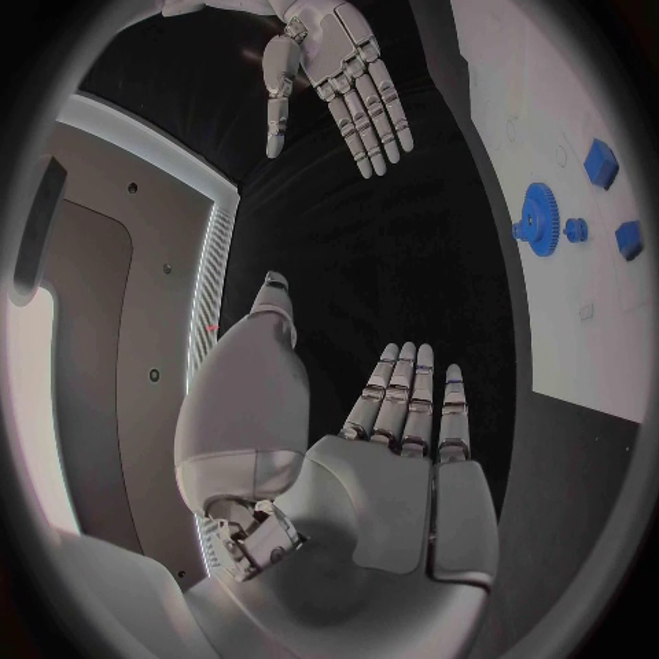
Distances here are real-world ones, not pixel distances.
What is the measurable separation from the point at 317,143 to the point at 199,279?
1.177 meters

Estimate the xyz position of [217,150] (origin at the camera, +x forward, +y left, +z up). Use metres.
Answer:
(1.146, 0.985, 1.248)

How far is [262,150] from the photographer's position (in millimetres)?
1186

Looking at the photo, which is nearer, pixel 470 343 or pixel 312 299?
pixel 470 343

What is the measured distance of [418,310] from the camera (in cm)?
56.2

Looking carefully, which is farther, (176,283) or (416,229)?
(176,283)

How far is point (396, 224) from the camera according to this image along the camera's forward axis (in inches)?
24.95

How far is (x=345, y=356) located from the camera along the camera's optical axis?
2.259 feet

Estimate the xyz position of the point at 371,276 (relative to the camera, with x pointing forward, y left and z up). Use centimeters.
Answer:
(67.0, -14.8, 16.0)

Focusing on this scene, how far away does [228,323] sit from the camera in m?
1.216

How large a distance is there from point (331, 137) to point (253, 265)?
813 mm

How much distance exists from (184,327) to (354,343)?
1285mm

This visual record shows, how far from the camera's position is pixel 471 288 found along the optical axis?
46.9 cm

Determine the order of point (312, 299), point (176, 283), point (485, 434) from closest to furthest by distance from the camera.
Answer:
point (485, 434), point (312, 299), point (176, 283)

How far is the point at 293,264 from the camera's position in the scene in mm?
912

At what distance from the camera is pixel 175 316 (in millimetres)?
1092

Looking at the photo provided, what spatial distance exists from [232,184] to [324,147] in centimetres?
109.3

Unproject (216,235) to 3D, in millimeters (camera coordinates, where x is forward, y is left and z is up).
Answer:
(1340, 986, 651)

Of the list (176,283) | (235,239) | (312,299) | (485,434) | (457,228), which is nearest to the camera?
(485,434)

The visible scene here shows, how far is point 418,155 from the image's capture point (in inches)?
23.65

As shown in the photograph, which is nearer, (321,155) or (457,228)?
(457,228)

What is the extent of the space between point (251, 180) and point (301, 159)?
671 mm

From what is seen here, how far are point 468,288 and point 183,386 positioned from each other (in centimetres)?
171.5
